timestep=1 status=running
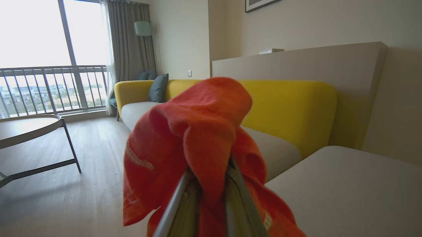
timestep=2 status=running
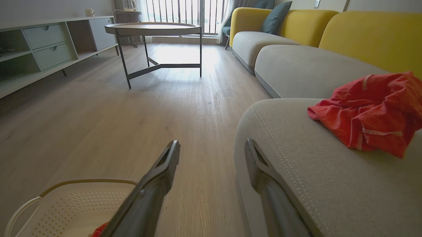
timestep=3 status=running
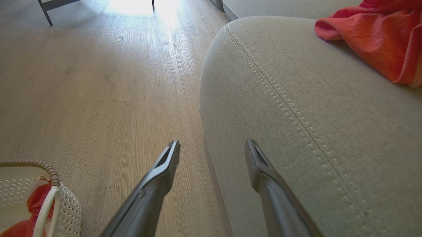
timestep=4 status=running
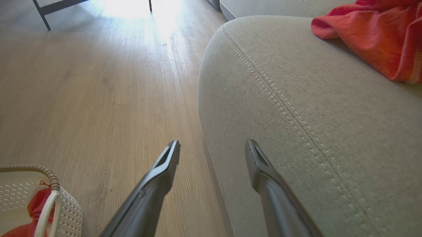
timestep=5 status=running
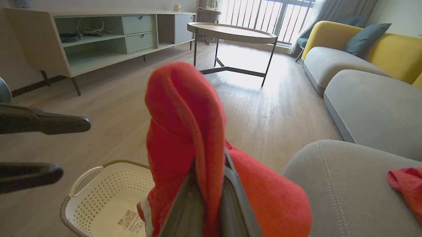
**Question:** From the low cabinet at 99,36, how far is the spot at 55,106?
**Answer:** 0.592 metres

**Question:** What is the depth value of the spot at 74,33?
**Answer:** 1.094 metres

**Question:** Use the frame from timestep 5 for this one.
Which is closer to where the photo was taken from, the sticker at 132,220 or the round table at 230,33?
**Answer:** the sticker

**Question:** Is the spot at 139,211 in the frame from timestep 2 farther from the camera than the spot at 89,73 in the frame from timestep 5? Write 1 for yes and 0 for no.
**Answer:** 0

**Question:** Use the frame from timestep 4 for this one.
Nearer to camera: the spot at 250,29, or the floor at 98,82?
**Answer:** the spot at 250,29

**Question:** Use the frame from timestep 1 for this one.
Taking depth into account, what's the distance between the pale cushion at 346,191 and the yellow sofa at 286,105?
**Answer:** 0.530 metres

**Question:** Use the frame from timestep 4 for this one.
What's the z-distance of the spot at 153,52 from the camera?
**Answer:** 0.849 metres

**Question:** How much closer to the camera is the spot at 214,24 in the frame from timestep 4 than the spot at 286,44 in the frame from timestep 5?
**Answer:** 2.087 metres

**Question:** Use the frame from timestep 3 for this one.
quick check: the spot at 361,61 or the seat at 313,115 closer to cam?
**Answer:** the seat at 313,115

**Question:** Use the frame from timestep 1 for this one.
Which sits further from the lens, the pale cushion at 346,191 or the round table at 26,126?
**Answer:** the round table

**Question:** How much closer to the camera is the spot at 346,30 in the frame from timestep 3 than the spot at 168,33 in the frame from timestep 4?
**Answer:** 0.818 metres

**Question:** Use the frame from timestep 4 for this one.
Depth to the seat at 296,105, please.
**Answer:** 0.145 metres

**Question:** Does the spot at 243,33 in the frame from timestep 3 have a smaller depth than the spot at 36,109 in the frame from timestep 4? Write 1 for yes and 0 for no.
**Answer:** 1

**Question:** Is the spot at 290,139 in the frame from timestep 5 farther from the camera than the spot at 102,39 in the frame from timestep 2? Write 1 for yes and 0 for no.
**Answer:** 0

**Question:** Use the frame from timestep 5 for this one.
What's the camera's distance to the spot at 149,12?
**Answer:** 1.468 metres

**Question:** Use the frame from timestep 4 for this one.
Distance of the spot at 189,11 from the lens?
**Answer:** 1.335 metres

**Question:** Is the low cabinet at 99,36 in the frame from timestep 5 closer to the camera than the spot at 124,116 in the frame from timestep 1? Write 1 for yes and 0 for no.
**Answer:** 1

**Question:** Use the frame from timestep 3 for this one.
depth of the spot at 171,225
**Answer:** 0.357 metres

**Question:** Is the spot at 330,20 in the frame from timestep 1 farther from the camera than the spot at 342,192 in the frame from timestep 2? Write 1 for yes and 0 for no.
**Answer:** 1

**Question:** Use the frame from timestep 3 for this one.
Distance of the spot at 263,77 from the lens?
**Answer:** 0.184 metres

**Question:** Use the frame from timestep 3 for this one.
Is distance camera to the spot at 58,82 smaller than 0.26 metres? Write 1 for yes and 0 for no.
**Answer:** 0

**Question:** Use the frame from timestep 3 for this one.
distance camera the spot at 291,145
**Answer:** 0.138 metres

